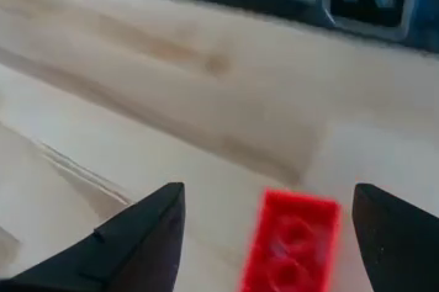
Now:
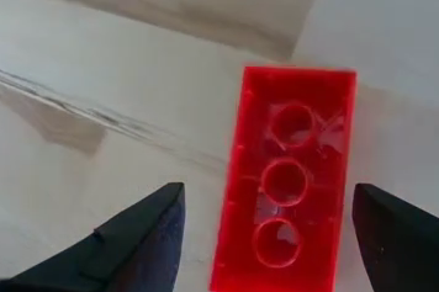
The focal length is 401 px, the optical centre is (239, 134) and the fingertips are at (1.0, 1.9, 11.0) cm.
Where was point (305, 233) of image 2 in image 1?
out of view
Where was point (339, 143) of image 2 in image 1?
[326, 251]
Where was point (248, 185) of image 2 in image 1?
[259, 276]
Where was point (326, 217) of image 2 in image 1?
out of view
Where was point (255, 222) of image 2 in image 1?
out of view
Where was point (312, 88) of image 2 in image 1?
[311, 210]
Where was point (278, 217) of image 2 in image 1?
out of view
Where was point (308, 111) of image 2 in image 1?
[307, 227]
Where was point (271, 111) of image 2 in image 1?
[281, 223]
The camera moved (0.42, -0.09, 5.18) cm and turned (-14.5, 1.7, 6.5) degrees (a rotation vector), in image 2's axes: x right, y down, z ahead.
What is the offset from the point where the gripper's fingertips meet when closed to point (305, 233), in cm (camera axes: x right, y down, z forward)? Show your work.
Same point in image 1: out of view, so can't triangulate
Depth by eye ≈ 10.1 cm
Right of the camera = (x - centre x) · depth / focal length = (305 - 239) · 10.1 / 401 = 1.7 cm
Down from the camera = (y - centre y) · depth / focal length = (233 - 134) · 10.1 / 401 = 2.5 cm
From the fingertips = (right, down, depth) - fingertips = (1.7, 2.5, 10.1) - (1.0, 1.9, 11.0) = (0.7, 0.6, -0.9) cm
Is that point where the fingertips would close? yes
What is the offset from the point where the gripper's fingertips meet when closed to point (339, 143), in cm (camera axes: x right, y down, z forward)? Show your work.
Same point in image 1: (326, 251)
Lens distortion: small
Corrected for the turn = (326, 251) rotated by (14.5, -1.7, -6.5) degrees = (317, 137)
Parallax in x = 317 - 339 = -22 px
Pixels from centre = 317 - 239 = 78 px
Depth = (focal length · move right - pixels from centre · move ahead) / parallax = (401 · 0.42 - 78 · 5.18) / (-22) = (168.42 - 404.04) / (-22) = -235.62 / (-22) = 10.7 cm
Right of the camera = (x - centre x) · depth / focal length = (339 - 239) · 10.7 / 401 = 2.7 cm
Down from the camera = (y - centre y) · depth / focal length = (143 - 134) · 10.7 / 401 = 0.2 cm
From the fingertips = (right, down, depth) - fingertips = (2.7, 0.2, 10.7) - (1.0, 1.9, 11.0) = (1.7, -1.7, -0.3) cm
Is that point where the fingertips would close? maybe
